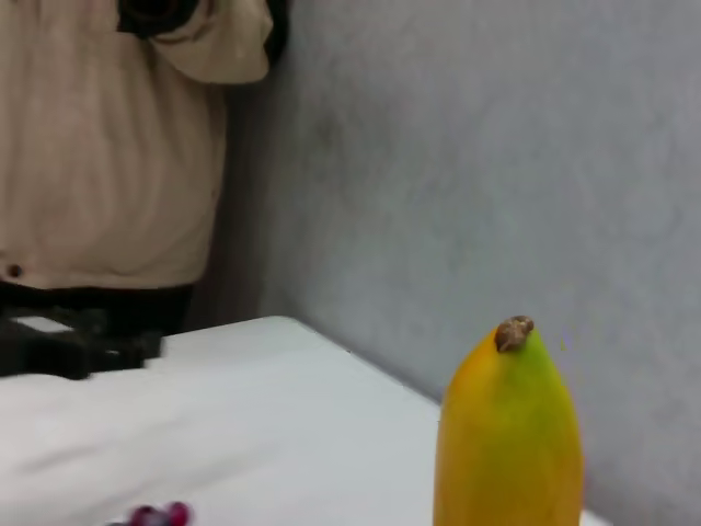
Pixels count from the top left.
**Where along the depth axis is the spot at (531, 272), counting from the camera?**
0.621 metres

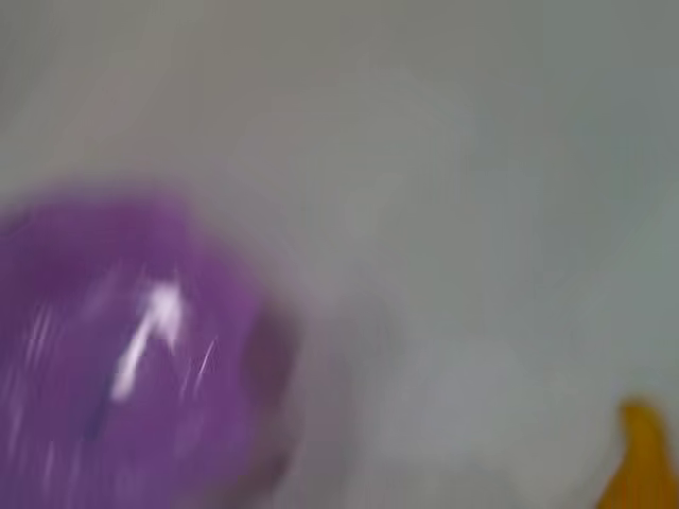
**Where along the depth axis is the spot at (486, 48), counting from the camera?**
0.418 metres

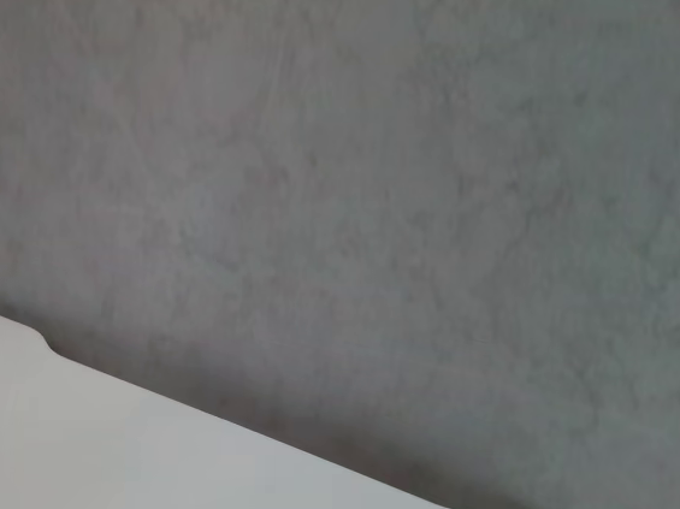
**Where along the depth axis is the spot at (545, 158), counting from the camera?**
0.418 metres

